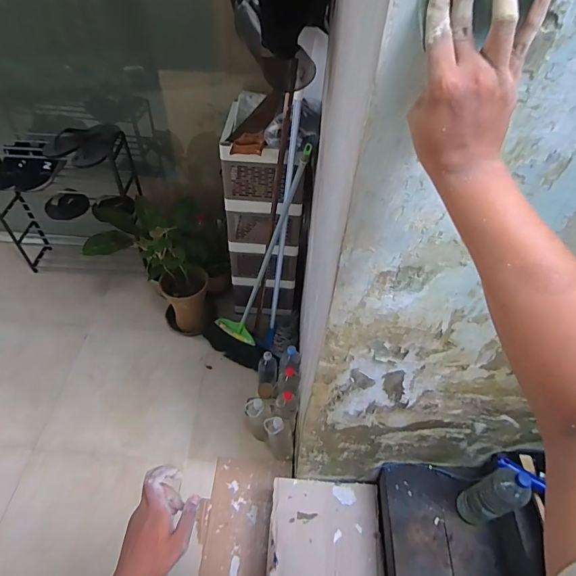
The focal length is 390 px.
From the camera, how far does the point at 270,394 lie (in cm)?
155.2

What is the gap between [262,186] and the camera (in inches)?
55.38

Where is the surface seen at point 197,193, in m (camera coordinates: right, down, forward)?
(-0.526, -0.545, 2.253)

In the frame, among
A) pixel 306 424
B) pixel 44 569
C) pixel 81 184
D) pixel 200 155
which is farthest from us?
pixel 200 155

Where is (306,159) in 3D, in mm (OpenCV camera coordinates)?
(61, -421, 1273)

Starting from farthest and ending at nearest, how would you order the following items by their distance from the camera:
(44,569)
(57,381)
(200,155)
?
(200,155)
(57,381)
(44,569)

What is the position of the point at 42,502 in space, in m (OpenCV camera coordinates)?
(-0.848, 0.741, 1.345)

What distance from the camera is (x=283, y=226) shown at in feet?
4.753

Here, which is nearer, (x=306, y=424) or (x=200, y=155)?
(x=306, y=424)

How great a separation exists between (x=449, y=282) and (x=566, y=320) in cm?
30.5

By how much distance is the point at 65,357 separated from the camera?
5.800 feet

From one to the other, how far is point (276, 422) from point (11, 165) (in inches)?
62.04

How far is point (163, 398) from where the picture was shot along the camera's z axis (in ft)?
5.451

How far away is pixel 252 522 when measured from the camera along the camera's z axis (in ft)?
4.501

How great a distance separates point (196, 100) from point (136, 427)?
164.1 centimetres

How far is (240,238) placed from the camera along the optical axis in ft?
5.284

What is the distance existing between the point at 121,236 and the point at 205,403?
2.620 ft

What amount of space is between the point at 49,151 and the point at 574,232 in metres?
1.789

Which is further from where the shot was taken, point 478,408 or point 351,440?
point 351,440

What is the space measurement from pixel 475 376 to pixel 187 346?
4.406 ft

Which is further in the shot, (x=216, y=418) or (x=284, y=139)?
(x=216, y=418)

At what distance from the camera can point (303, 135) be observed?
1252mm

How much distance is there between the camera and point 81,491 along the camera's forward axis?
140.5cm
